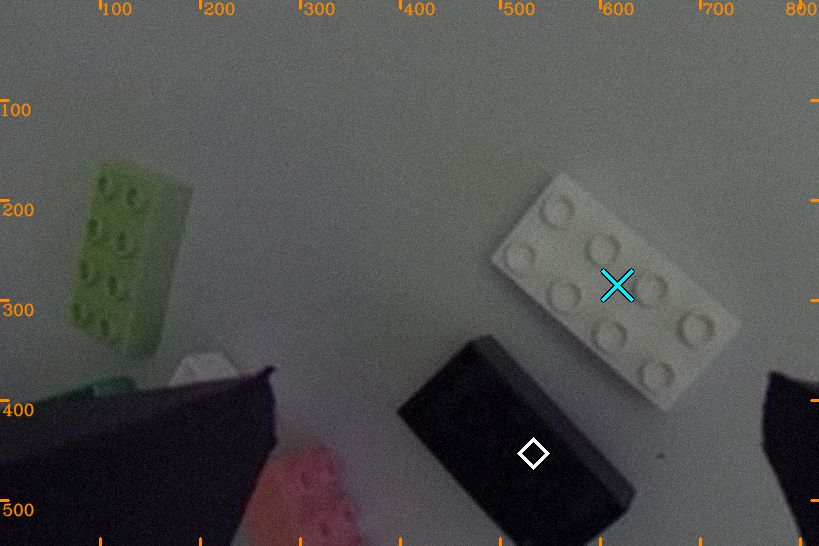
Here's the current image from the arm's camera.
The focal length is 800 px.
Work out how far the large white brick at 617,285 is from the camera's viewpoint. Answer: 20.7 cm
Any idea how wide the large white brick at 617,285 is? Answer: 3.1 cm
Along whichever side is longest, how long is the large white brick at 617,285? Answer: 6.3 cm
